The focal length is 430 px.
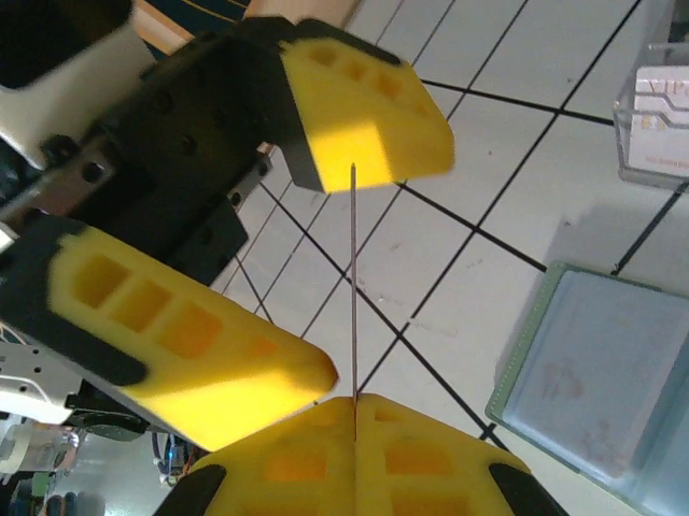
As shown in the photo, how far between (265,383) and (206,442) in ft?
0.078

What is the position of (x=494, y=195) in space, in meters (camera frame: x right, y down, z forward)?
(0.111, -0.050, 0.314)

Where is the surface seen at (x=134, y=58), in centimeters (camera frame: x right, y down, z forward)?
(-6.3, -6.1, 12.7)

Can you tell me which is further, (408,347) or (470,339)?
(408,347)

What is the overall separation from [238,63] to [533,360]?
0.703 feet

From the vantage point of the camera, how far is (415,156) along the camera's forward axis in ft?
0.447

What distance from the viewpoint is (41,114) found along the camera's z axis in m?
0.111

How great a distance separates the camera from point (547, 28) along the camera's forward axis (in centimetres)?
33.3

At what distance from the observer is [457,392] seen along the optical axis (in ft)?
0.919

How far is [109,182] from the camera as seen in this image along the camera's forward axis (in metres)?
0.127

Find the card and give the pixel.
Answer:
(352, 290)

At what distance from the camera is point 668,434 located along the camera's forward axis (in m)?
0.187

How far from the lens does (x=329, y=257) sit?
0.439 meters

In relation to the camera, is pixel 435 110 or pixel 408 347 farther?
pixel 408 347

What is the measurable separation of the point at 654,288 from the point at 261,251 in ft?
1.408

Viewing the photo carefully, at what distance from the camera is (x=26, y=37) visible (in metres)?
0.097

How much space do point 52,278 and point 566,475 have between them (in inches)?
9.63

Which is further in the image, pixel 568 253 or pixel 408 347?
pixel 408 347
